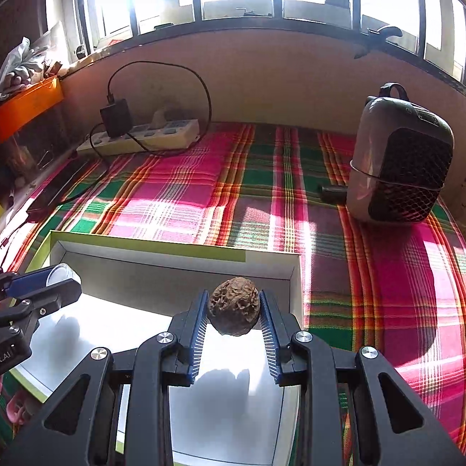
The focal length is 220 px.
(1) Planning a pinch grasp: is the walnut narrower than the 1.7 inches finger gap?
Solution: yep
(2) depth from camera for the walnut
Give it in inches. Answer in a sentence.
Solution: It's 4.0 inches away.
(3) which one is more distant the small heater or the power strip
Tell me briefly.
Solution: The power strip, by depth.
